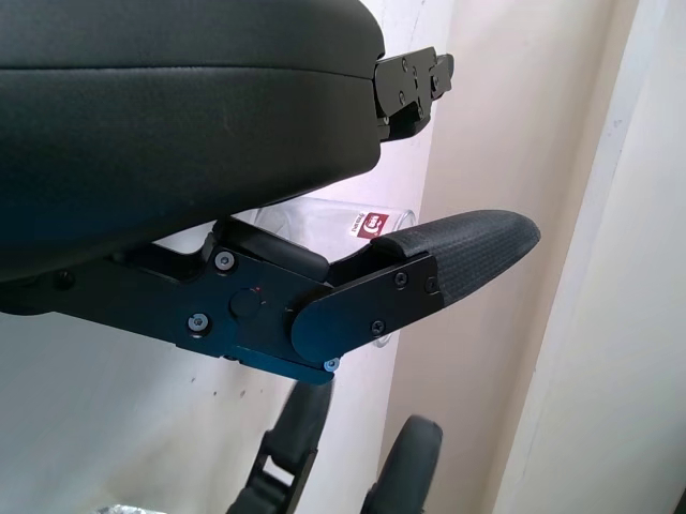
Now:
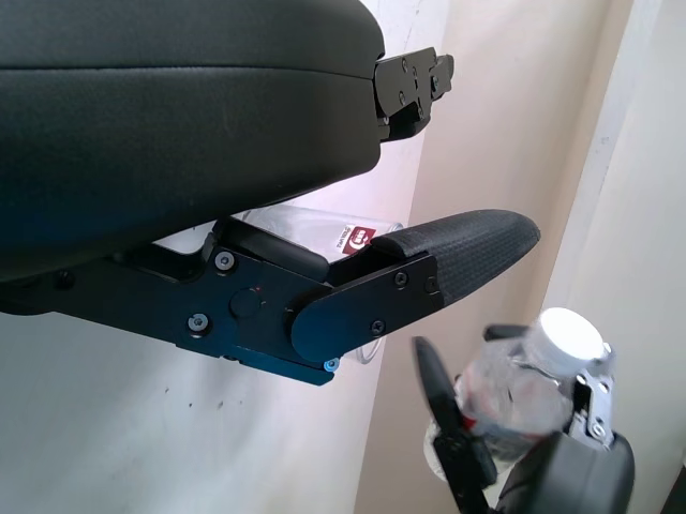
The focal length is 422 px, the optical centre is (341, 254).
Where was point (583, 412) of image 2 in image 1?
moved
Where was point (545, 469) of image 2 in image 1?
moved
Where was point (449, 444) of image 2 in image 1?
moved
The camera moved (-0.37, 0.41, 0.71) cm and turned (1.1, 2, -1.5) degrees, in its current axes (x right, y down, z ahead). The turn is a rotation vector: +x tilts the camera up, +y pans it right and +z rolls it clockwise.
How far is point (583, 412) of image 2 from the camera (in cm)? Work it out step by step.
In image 1: it moved, so can't triangulate
Depth by eye ≈ 23.2 cm
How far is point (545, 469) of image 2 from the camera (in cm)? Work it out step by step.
In image 1: it moved, so can't triangulate
Depth by eye ≈ 21.3 cm
